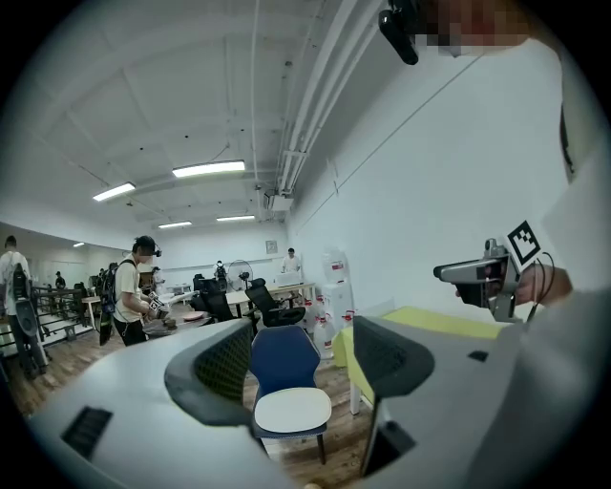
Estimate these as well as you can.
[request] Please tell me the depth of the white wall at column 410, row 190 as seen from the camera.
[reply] 94.6 cm
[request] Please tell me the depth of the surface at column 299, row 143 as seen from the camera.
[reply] 236.3 cm
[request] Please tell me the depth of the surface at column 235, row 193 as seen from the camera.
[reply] 426.3 cm
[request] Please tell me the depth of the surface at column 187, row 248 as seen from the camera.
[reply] 523.4 cm
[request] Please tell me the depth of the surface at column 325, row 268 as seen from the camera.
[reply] 202.6 cm
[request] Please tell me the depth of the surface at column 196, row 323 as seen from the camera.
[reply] 123.1 cm
